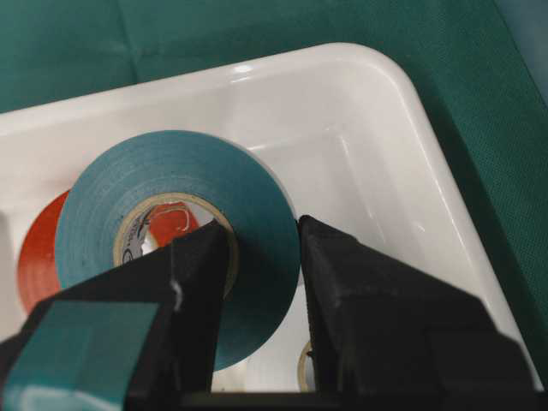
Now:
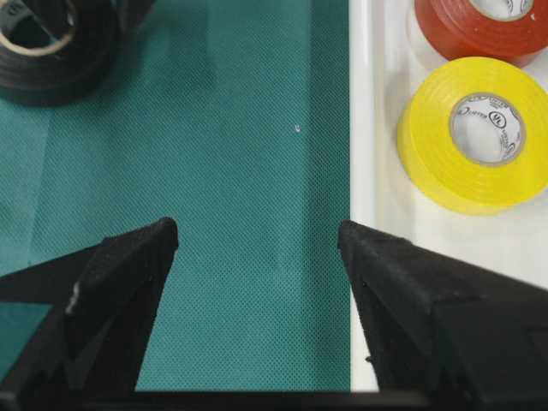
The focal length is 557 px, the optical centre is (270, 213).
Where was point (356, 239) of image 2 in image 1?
on the gripper
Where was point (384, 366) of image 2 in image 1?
on the gripper
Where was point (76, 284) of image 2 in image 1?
on the gripper
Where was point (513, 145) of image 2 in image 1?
out of view
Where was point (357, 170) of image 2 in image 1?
out of view
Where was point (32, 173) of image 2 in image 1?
out of view
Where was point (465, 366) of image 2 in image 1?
on the gripper
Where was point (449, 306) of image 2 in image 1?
on the gripper
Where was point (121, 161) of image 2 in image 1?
out of view
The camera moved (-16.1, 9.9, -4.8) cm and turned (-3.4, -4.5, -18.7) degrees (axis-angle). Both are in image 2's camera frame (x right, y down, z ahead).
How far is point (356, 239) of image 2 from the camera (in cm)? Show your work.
Match in image 1: it moves with the camera, so can't triangulate
Depth by eye: about 13.6 cm
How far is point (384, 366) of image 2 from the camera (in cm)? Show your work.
Match in image 1: it moves with the camera, so can't triangulate
Depth by eye: about 12.1 cm
